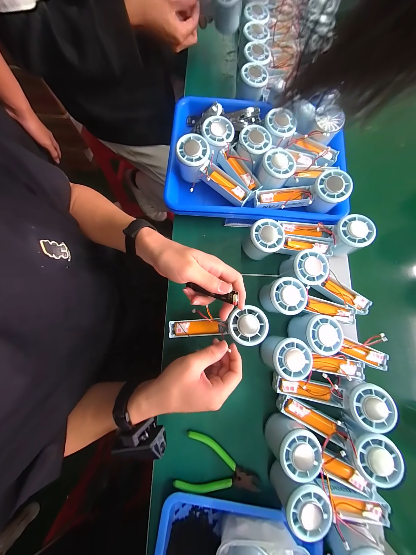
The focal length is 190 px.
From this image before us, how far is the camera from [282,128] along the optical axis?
1.096 feet

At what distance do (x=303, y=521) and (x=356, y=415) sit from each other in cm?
14.4

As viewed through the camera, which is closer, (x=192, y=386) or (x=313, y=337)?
(x=192, y=386)

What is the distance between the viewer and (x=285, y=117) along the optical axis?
1.094ft

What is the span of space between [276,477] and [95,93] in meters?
0.836

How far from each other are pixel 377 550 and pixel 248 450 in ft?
0.547

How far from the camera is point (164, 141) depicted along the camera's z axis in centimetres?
55.2

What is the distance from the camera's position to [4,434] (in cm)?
19.0

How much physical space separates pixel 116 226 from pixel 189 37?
1.522 ft

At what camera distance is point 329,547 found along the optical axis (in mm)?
261

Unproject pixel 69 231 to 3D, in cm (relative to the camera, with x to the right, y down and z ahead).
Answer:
(-19.6, -6.5, 26.9)

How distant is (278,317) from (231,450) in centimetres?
22.2

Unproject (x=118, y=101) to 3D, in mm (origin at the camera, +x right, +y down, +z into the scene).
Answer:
(-227, -445, 479)

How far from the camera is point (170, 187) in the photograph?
13.69 inches

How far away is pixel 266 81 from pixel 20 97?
1.703 ft

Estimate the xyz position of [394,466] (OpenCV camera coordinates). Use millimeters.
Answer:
(241, 244, 244)

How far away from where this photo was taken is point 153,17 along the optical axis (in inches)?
14.52

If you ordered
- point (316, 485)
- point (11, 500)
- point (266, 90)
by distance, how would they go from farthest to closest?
point (266, 90) > point (316, 485) > point (11, 500)

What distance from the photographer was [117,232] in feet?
1.003

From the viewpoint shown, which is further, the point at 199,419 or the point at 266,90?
the point at 266,90

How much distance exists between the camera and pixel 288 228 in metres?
0.342

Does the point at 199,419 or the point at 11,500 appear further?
the point at 199,419

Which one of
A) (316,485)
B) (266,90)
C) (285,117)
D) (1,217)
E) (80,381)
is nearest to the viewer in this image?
(1,217)
